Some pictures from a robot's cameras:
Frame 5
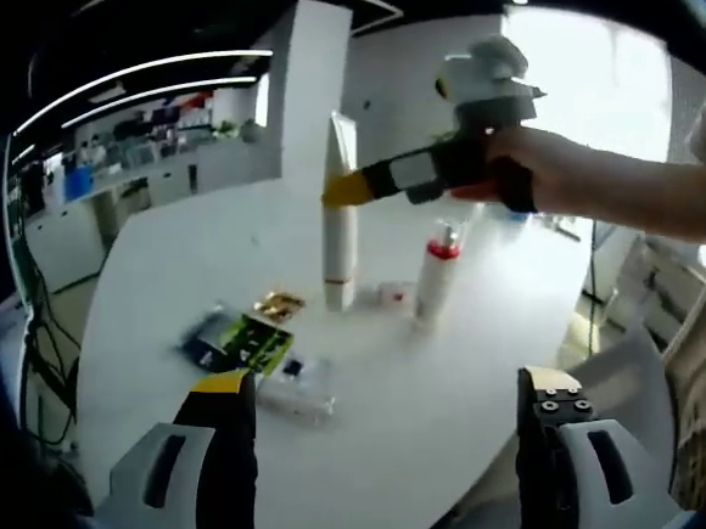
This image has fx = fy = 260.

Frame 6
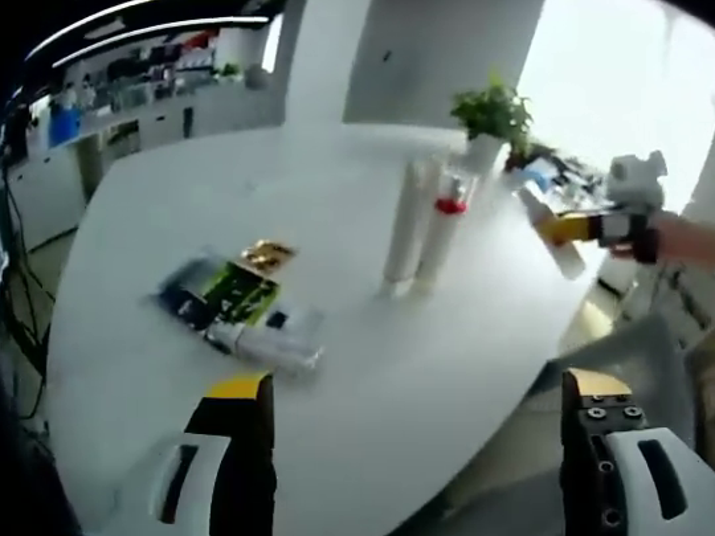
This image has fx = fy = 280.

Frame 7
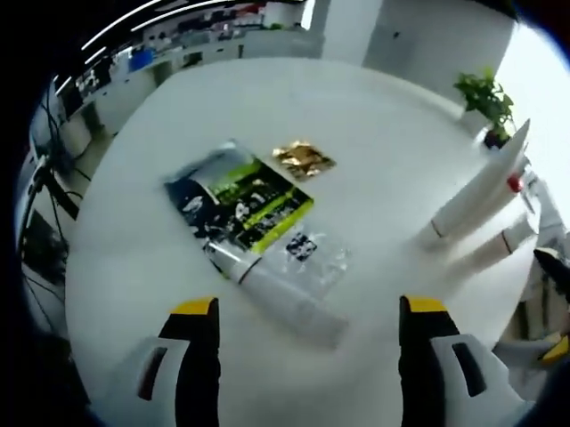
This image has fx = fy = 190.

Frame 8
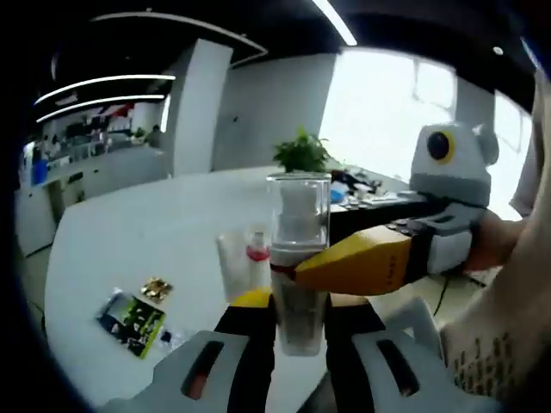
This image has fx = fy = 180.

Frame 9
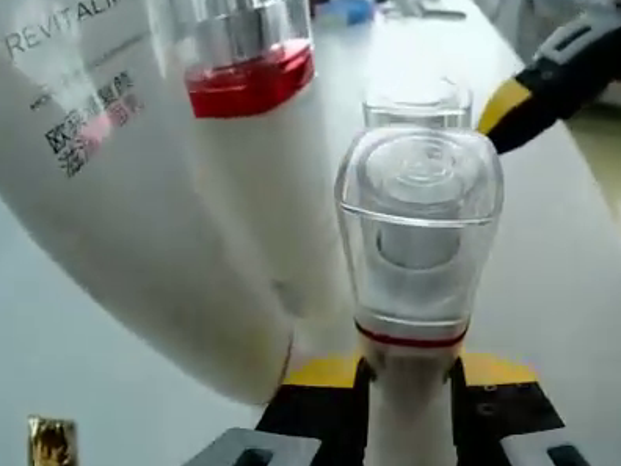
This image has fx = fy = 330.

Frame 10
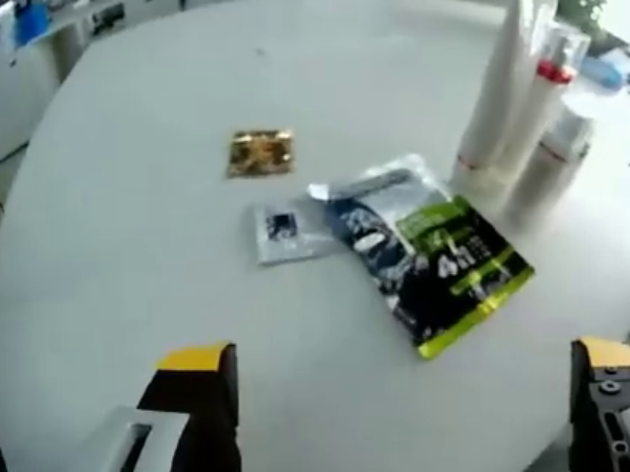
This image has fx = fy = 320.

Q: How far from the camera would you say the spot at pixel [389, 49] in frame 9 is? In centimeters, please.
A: 48.1 cm.
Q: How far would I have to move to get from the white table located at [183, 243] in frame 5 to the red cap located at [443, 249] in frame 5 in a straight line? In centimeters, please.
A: 59.9 cm.
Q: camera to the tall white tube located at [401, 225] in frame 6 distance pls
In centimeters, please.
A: 28.7 cm.
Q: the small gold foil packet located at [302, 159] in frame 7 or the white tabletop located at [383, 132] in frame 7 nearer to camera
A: The small gold foil packet.
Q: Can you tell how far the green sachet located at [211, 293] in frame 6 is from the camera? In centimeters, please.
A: 31.9 cm.
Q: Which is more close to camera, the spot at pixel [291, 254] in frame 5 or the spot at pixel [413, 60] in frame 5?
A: The spot at pixel [291, 254] in frame 5.
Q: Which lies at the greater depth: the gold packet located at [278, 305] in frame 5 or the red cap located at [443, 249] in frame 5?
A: The gold packet.
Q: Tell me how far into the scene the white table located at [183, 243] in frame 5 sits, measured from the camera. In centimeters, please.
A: 55.1 cm.
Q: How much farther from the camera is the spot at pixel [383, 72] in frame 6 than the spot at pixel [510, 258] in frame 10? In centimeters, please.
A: 244.2 cm.
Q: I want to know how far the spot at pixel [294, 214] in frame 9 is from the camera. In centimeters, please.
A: 11.0 cm.
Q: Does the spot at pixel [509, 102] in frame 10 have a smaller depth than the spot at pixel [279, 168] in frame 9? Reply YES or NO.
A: NO.
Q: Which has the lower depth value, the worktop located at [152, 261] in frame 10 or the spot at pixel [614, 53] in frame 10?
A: The worktop located at [152, 261] in frame 10.
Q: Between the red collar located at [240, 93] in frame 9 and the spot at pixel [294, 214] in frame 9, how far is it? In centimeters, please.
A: 4.4 cm.
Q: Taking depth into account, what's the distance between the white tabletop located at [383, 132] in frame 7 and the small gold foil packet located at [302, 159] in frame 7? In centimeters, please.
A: 19.5 cm.
